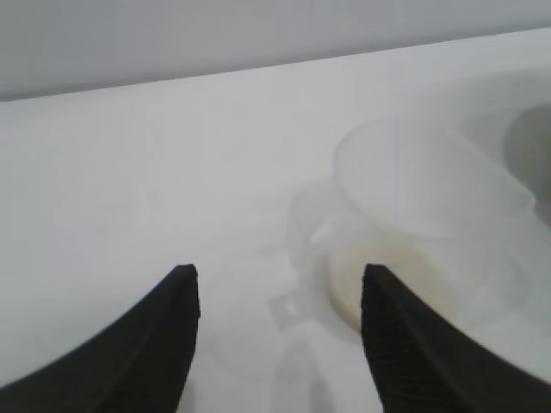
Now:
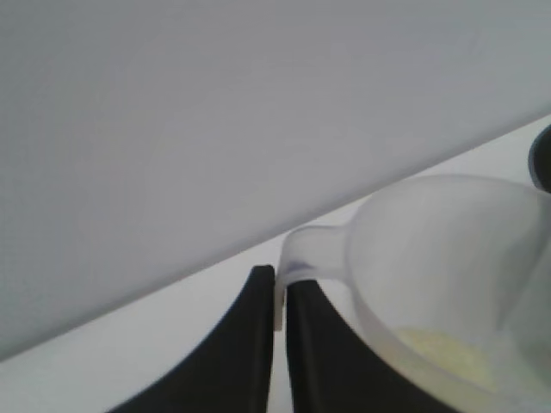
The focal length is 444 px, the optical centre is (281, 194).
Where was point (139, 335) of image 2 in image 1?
[170, 101]
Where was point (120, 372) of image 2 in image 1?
[152, 122]
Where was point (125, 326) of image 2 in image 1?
[159, 92]
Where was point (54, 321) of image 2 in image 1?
[97, 70]
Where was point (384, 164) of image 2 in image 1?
[433, 14]
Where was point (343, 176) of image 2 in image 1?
[389, 14]
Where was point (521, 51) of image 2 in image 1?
out of view
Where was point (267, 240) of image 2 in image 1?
[300, 57]
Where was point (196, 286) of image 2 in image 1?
[227, 77]
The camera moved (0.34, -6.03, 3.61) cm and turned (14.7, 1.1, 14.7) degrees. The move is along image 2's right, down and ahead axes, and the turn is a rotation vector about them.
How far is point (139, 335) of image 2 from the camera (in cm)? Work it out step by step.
Same point in image 1: (170, 101)
Lens distortion: small
Corrected for the turn = (170, 101) rotated by (-14.7, -1.1, -14.7) degrees = (157, 247)
Shift in y = 247 − 335 = -88 px
Pixels from centre = 247 − 194 = 53 px
Depth = (focal length × move down − pixels from centre × move ahead) ÷ shift = (444 × (-6.03) − 53 × 3.61) ÷ (-88) = (-2677.32 − 191.33) ÷ (-88) = -2868.65 ÷ (-88) = 32.6 cm
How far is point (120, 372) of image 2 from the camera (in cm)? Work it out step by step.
Same point in image 1: (152, 122)
Lens distortion: small
Corrected for the turn = (152, 122) rotated by (-14.7, -1.1, -14.7) degrees = (143, 272)
Shift in y = 272 − 372 = -100 px
Pixels from centre = 272 − 194 = 78 px
Depth = (focal length × move down − pixels from centre × move ahead) ÷ shift = (444 × (-6.03) − 78 × 3.61) ÷ (-100) = (-2677.32 − 281.58) ÷ (-100) = -2958.9 ÷ (-100) = 29.6 cm
